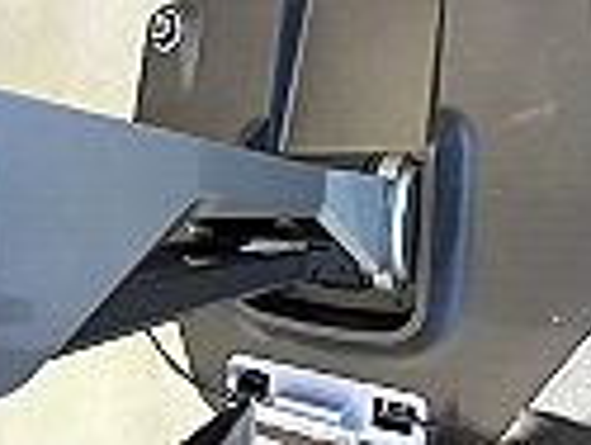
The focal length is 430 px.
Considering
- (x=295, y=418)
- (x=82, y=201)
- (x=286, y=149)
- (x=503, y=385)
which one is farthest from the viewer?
(x=286, y=149)

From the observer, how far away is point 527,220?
34.4 cm

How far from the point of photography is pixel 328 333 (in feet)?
1.311

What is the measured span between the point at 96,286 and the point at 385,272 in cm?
22.8

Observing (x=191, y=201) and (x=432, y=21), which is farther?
(x=432, y=21)

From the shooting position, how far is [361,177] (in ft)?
0.991

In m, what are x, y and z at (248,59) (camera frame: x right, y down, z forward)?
(-0.056, -0.197, 0.520)

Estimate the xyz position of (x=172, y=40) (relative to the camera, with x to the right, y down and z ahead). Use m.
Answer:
(-0.159, -0.239, 0.573)

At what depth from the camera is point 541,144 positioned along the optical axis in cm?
34.7

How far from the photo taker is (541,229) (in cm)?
33.9

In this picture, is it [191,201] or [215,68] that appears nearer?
[191,201]

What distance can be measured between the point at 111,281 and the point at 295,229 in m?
0.161

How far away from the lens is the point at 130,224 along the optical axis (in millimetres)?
155

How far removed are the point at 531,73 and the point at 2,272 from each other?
0.397 meters

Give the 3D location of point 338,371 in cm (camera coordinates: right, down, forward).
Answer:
(4.3, 14.9, 42.4)

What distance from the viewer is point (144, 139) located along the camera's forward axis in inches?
6.21

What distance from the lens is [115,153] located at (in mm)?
149

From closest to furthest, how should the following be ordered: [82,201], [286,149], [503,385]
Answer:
[82,201]
[503,385]
[286,149]

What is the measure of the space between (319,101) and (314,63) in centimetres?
5.2

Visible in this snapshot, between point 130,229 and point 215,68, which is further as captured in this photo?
point 215,68

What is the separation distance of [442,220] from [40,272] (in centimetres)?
30.2

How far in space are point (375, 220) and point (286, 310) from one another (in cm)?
18.3

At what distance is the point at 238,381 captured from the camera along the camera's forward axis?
18.81 inches
